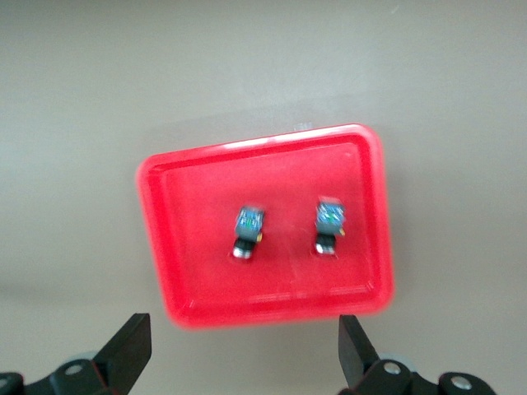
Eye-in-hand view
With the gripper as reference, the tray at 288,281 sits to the right.
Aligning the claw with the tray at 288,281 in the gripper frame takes 4.3 cm to the right and 8.4 cm down.
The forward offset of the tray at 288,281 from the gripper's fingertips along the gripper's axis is 30.5 cm.
